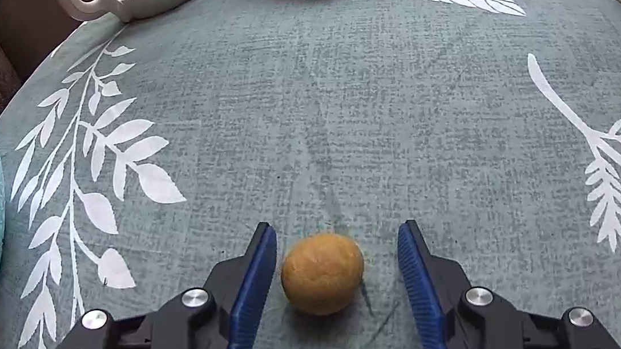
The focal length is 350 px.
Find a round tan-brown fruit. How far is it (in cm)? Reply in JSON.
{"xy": [322, 274], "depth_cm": 10.4}
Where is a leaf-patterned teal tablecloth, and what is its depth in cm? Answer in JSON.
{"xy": [398, 107], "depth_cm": 16.4}
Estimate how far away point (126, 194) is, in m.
0.16
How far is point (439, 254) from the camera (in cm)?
12.0
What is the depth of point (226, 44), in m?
0.22
